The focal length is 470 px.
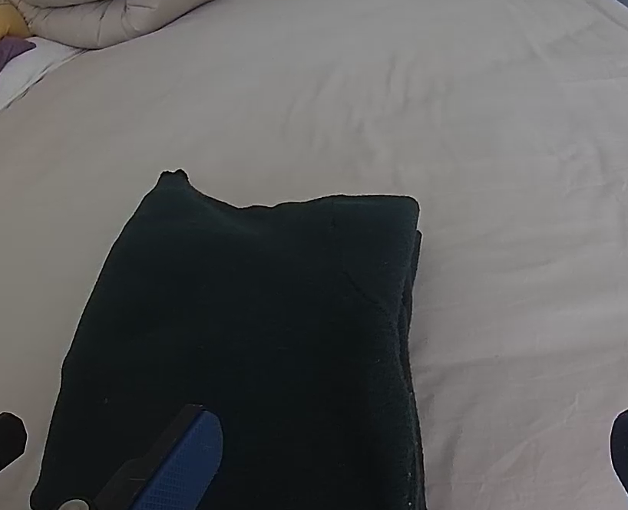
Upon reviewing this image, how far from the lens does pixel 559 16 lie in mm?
710

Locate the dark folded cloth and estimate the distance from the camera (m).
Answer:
(252,363), 0.250 m

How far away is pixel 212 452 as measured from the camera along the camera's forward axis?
0.101m

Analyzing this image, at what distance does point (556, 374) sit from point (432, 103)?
364mm

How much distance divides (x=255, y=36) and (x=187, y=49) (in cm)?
14.3

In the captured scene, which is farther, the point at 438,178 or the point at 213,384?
the point at 438,178

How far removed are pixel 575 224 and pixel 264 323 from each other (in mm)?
244

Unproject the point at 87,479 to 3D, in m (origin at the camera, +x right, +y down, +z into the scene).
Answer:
(-0.133, 0.119, 0.221)

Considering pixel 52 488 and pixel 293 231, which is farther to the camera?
pixel 293 231

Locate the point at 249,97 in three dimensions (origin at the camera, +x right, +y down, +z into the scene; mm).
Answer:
(-93, -210, 613)

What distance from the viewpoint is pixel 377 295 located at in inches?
10.14

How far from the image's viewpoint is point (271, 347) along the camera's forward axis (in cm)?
25.3

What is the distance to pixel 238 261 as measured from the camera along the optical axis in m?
0.303

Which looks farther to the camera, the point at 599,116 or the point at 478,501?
the point at 599,116

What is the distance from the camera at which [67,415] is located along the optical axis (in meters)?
0.252

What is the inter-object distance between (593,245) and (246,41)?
2.421 feet

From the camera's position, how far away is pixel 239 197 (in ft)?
1.438

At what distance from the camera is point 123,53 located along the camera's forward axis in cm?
99.1
